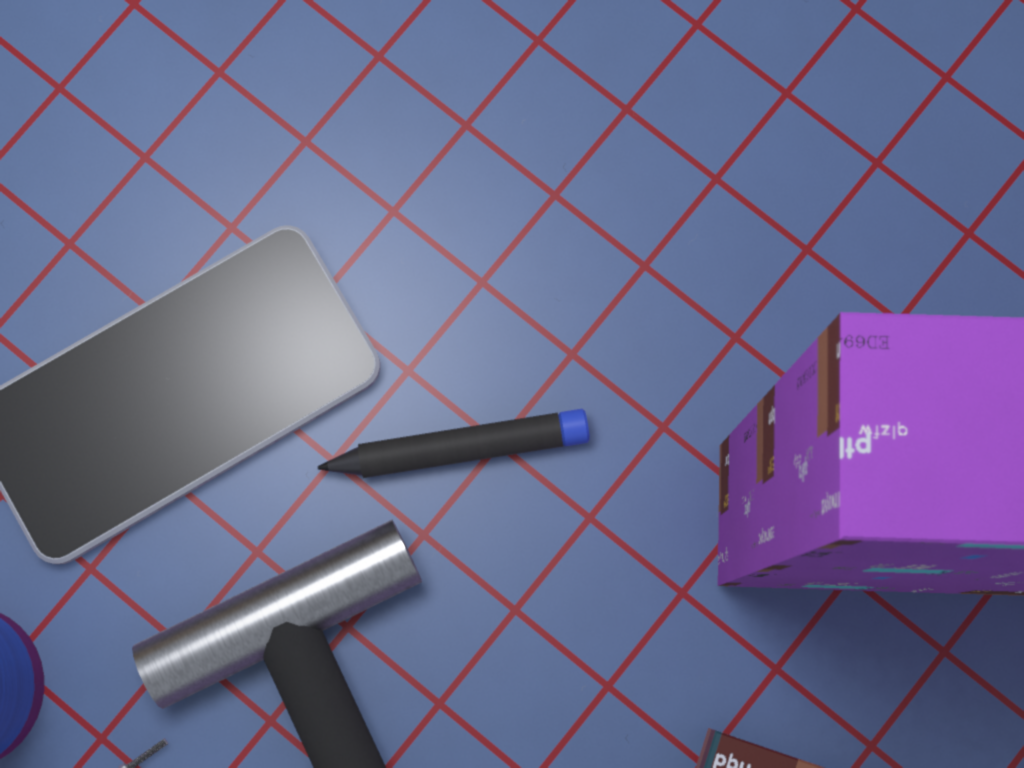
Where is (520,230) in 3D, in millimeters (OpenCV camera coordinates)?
(3, -62, 720)

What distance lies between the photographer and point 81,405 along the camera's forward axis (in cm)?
70.2

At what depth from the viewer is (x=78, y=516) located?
2.279 feet

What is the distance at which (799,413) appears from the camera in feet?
1.63

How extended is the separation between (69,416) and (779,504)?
0.31 metres

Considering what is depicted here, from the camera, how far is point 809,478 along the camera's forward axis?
1.558 ft

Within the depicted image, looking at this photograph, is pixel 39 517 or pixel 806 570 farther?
pixel 39 517

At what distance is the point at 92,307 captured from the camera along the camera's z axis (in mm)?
716

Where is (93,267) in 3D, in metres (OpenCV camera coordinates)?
(-0.169, -0.047, 0.719)

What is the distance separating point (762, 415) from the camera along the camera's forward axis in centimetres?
57.6

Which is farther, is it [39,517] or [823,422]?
[39,517]

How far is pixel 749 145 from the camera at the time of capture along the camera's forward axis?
2.376 ft

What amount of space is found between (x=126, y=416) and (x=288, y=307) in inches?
3.02

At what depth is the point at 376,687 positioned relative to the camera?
0.69 meters

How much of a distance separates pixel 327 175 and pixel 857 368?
1.123ft

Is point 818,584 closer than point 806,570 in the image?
No

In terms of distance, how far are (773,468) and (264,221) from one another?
26.8 centimetres
